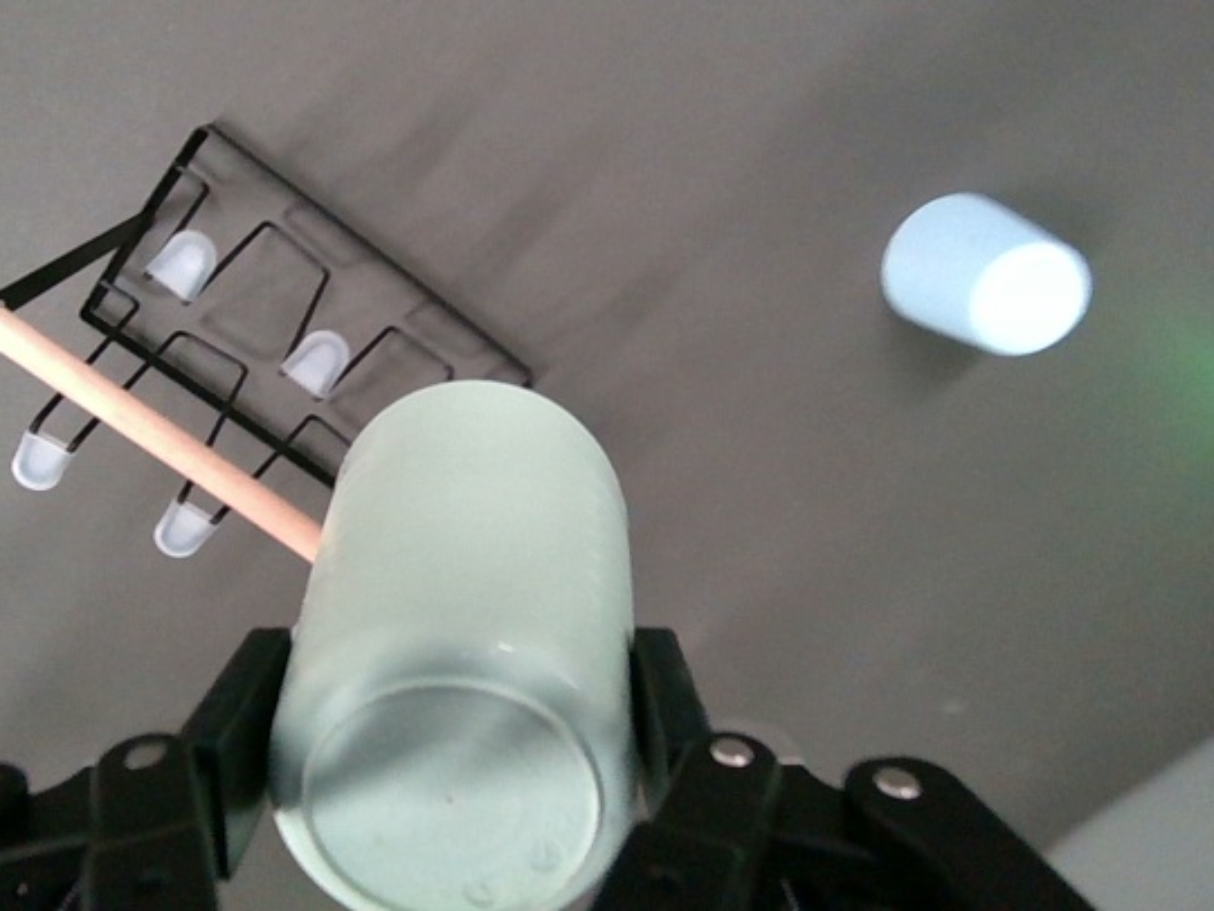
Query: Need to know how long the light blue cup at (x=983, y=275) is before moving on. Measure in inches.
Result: roughly 4.1 inches
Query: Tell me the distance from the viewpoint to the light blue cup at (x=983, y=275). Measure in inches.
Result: roughly 16.2 inches
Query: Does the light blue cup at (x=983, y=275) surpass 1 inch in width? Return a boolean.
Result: true
